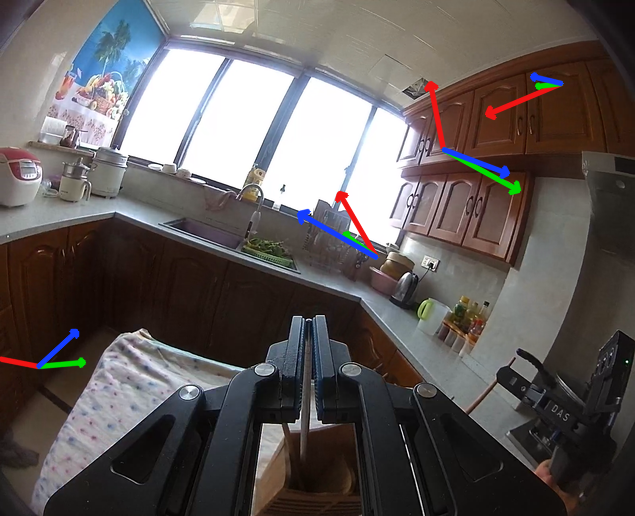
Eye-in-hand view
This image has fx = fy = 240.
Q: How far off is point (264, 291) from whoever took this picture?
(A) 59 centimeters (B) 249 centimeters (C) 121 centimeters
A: C
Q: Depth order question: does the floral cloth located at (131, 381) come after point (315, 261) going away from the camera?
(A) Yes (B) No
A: B
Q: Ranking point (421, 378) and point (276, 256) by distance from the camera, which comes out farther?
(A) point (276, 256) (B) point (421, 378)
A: A
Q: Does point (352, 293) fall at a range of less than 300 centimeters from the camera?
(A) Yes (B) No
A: A
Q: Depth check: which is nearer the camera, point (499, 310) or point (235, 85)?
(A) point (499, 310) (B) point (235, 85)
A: A
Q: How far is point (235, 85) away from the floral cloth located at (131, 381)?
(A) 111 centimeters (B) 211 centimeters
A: B
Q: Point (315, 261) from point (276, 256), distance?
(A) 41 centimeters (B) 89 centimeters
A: A
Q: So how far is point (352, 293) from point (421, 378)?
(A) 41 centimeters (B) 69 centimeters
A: B
